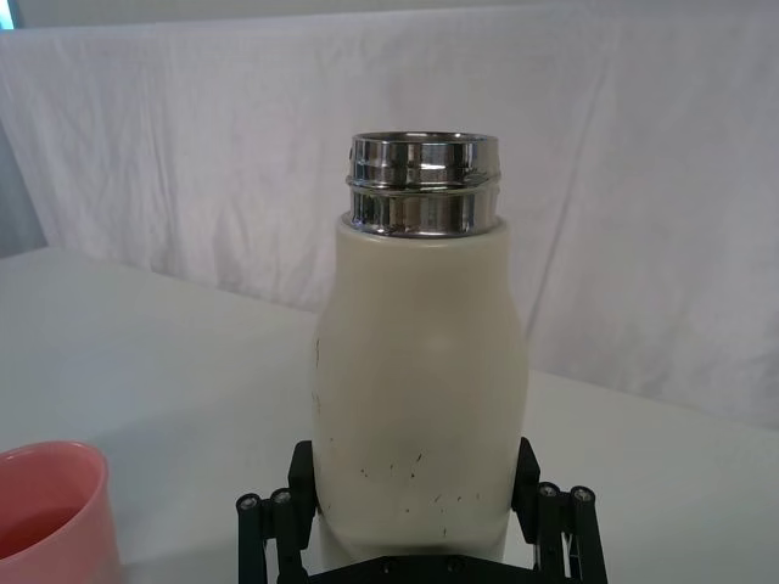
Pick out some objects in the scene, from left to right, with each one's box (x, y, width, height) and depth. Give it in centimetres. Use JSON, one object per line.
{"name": "pink cup", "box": [0, 442, 122, 142], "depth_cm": 23.0}
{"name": "white curtain", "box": [0, 1, 779, 426], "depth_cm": 39.8}

